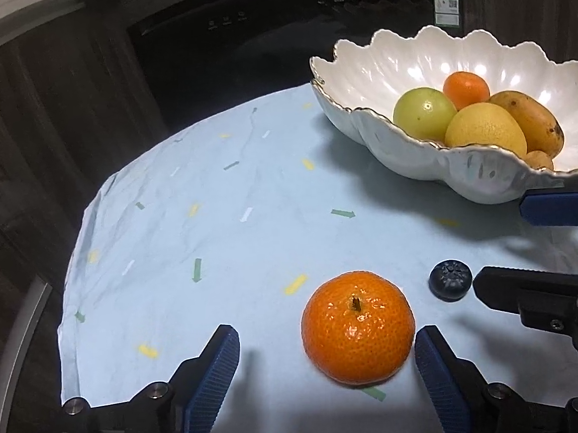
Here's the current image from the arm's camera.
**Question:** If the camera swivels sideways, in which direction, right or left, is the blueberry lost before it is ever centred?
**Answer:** left

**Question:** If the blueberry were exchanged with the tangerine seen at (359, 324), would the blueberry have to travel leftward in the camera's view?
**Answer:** yes

